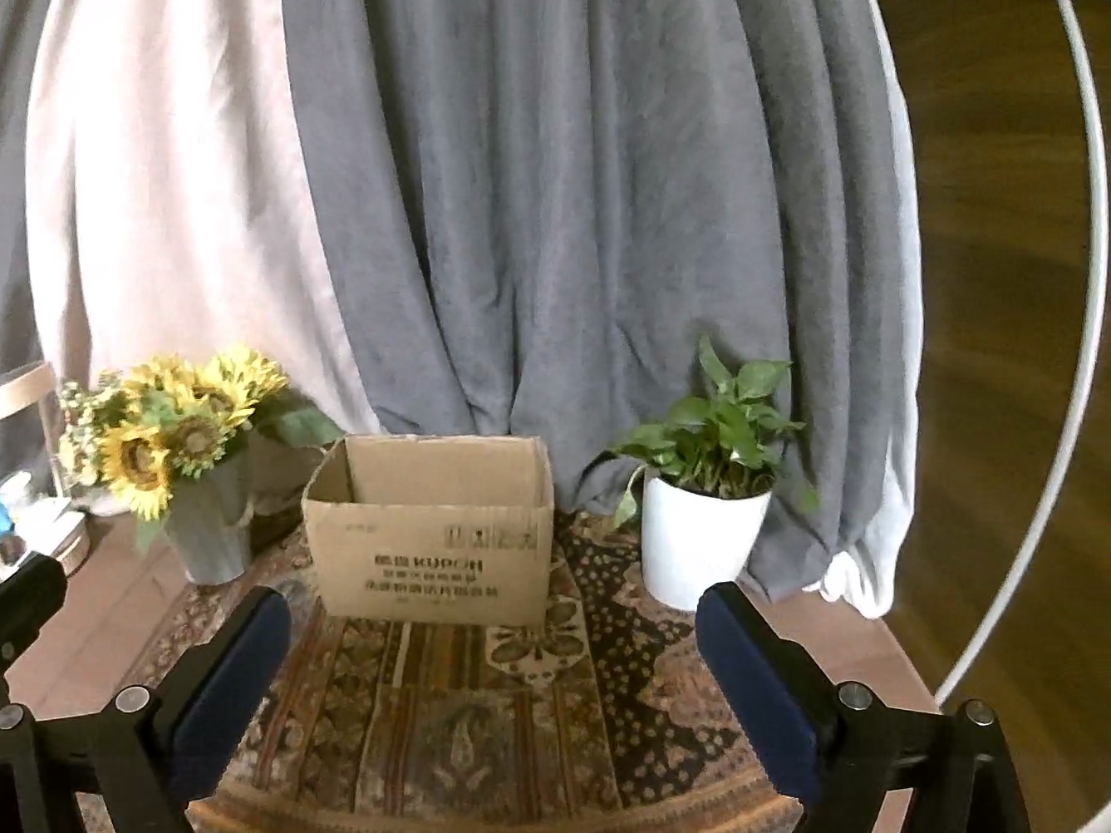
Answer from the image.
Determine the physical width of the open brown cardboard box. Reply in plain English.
I'd say 23 cm.
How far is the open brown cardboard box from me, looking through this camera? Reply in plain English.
Around 44 cm.
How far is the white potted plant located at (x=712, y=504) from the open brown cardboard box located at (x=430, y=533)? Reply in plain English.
About 26 cm.
